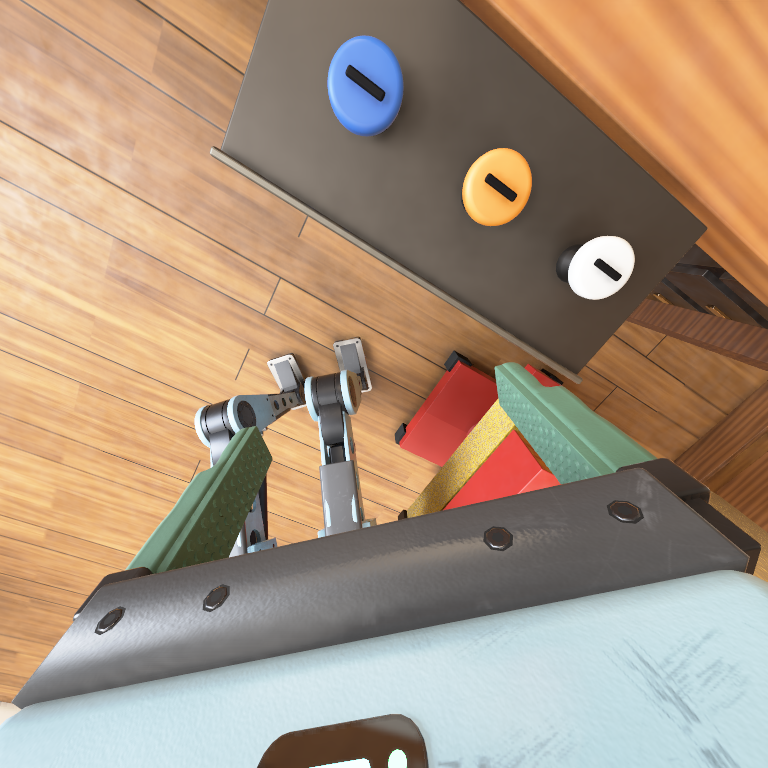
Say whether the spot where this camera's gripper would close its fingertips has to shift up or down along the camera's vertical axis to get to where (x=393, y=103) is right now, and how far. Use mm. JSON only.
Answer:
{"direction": "up", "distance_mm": 162}

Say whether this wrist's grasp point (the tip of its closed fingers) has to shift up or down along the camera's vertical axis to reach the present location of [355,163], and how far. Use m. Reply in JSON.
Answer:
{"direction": "up", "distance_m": 0.159}

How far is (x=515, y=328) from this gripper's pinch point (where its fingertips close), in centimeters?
17.0

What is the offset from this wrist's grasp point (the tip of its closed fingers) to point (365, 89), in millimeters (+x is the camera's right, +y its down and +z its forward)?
(-7, -166, 16)

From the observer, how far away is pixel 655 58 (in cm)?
21.6

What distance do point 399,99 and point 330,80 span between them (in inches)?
1.44

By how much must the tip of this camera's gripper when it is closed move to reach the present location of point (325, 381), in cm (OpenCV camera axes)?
(-11.3, -1.9, 49.3)

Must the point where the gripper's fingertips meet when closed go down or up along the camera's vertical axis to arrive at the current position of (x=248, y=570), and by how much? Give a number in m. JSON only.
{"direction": "down", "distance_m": 0.021}

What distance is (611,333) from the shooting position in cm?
27.3

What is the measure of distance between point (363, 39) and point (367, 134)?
0.038 meters

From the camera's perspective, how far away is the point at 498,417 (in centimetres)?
68.0

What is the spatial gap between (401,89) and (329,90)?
38 millimetres

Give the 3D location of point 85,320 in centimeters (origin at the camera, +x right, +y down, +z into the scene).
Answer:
(-92.8, -19.7, 101.7)

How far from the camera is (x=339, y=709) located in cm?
3.9

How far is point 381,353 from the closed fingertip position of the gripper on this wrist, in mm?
959

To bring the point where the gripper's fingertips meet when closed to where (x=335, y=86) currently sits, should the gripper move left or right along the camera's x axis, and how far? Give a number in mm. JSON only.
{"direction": "left", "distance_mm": 22}

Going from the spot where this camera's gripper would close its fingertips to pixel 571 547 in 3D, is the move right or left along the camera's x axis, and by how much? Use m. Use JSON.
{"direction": "right", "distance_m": 0.031}

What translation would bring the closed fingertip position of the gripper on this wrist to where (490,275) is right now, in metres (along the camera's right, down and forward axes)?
(0.084, -0.097, 0.097)

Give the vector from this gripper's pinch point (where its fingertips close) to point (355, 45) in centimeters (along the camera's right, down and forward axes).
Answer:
(-1.1, -18.2, 1.1)

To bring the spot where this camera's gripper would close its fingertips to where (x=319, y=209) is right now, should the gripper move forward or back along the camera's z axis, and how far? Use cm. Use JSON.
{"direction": "forward", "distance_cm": 7.3}
